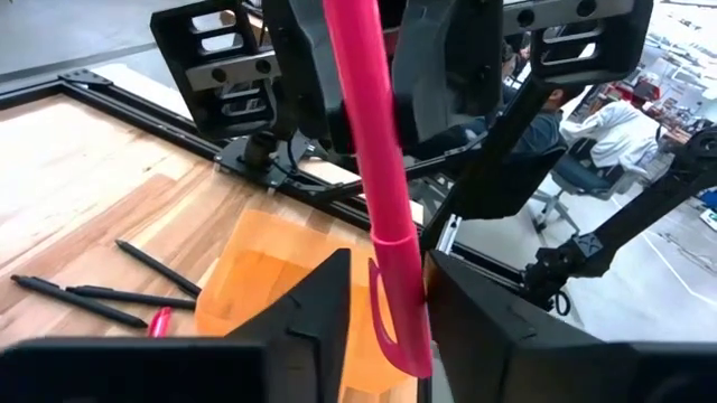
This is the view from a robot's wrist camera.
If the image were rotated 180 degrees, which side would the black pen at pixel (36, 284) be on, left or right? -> Right
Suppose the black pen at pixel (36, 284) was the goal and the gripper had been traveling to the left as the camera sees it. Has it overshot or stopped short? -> Stopped short
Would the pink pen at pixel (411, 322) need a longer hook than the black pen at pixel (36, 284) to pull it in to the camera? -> No
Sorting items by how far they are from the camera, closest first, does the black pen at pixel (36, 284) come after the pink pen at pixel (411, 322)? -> Yes
